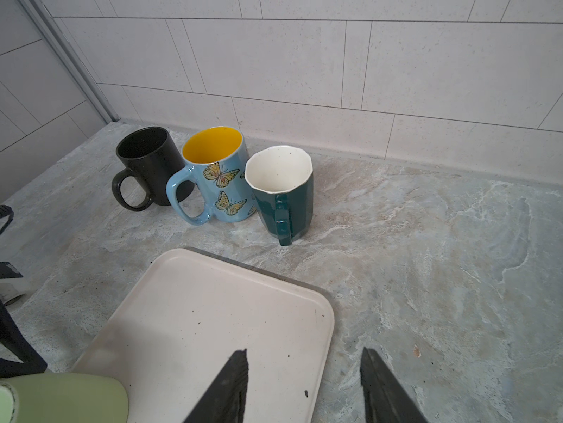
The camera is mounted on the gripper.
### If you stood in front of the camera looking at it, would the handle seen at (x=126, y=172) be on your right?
yes

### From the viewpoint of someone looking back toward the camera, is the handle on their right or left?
right

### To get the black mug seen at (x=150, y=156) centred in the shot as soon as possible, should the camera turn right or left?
left

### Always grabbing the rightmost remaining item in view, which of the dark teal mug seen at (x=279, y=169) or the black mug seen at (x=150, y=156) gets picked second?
the black mug

